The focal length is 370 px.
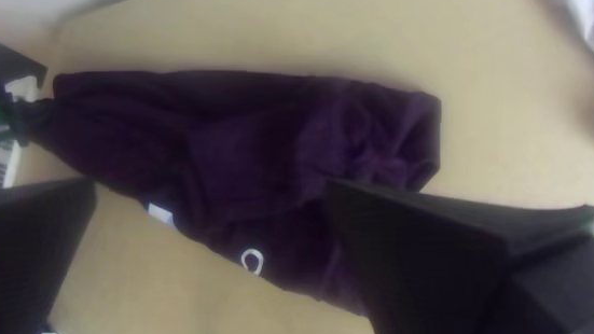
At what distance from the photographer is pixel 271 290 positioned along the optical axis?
379mm

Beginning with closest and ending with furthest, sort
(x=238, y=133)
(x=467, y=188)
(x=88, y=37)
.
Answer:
(x=467, y=188)
(x=238, y=133)
(x=88, y=37)

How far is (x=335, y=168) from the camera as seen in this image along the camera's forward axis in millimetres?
300

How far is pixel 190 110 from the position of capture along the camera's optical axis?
0.446 metres

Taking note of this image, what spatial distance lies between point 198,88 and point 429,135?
282 millimetres

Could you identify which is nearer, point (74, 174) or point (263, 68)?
point (263, 68)

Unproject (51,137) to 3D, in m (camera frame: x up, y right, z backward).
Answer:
(0.036, -0.413, -0.529)

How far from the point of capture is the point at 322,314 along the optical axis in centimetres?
35.2

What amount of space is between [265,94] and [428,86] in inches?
6.98

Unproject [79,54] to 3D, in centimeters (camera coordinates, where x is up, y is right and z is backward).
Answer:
(22.7, -45.2, -65.1)

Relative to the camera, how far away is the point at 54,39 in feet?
3.696

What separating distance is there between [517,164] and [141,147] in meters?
0.446

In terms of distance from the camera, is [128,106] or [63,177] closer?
[128,106]

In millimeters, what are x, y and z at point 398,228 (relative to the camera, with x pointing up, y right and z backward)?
(-14, 22, -76)

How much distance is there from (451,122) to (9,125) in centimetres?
62.7

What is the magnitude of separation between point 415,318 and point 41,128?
0.645 meters

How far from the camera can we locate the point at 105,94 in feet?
1.638

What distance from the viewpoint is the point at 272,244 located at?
355 millimetres

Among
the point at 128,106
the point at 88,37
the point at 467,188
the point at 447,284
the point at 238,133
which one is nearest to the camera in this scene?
the point at 447,284

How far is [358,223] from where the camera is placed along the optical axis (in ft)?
0.304

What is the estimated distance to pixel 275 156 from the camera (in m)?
0.331

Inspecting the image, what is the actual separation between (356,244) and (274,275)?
271 millimetres

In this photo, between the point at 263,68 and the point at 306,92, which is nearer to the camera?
the point at 306,92
